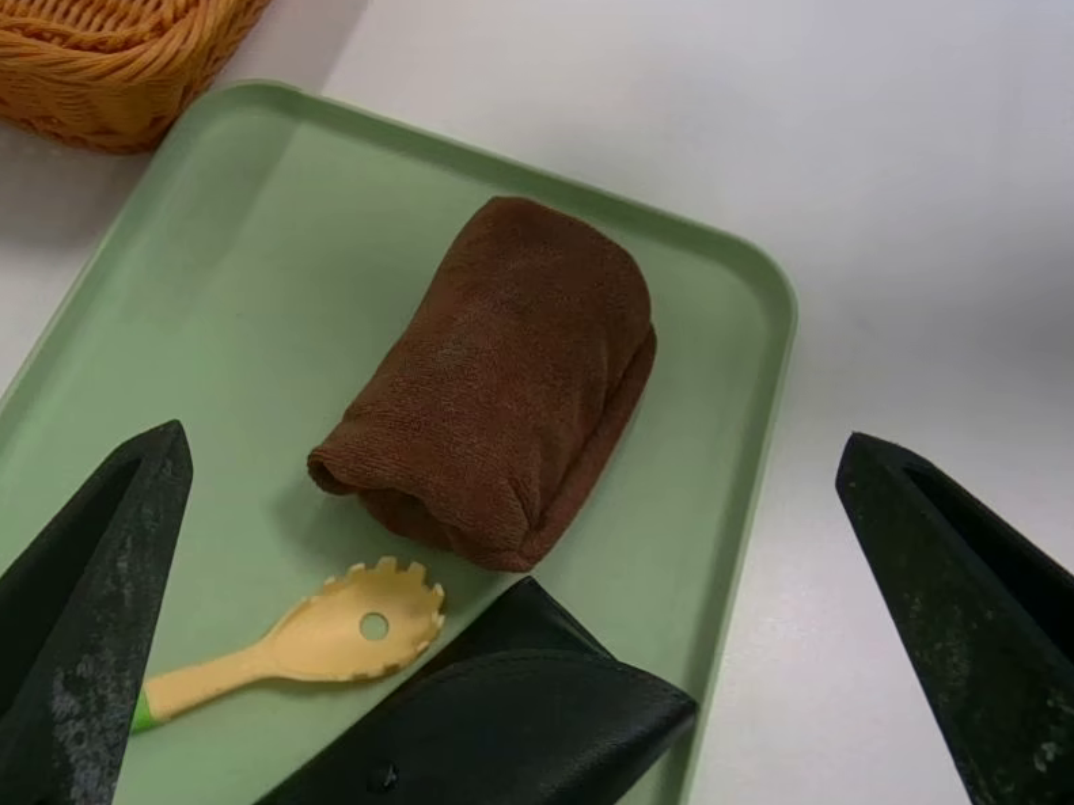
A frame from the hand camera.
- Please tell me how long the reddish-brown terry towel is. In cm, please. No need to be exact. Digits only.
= 12
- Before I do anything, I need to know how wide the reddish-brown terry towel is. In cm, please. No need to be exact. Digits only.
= 8
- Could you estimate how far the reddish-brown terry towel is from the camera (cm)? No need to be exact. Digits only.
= 26
